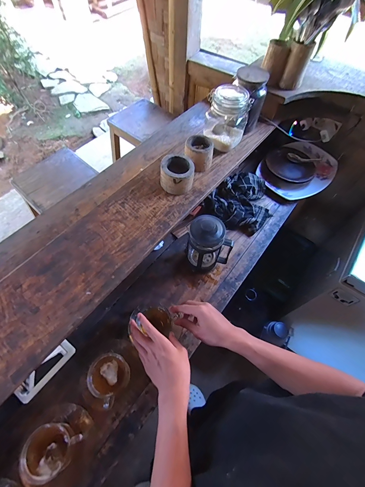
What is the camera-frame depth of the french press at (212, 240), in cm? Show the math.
Opposite edges: (206, 214), (206, 273)
Real size parallel to the image plane ~ 15.7 cm
Apparent size = 273 - 214 = 59 px
Focal length ~ 230 px
Distance = focal length * real size / apparent size = 230 * 15.7 / 59 = 61.2 cm
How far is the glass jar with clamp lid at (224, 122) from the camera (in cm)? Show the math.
Opposite edges: (233, 84), (219, 151)
Real size parallel to the image plane ~ 20.3 cm
Apparent size = sqrt((233 - 219)**2 + (151 - 84)**2) = 68 px
Distance = focal length * real size / apparent size = 230 * 20.3 / 68 = 68.7 cm
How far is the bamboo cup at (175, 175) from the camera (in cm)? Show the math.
Opposite edges: (177, 154), (177, 195)
Real size parallel to the image plane ~ 11.0 cm
Apparent size = 195 - 154 = 41 px
Distance = focal length * real size / apparent size = 230 * 11.0 / 41 = 61.7 cm
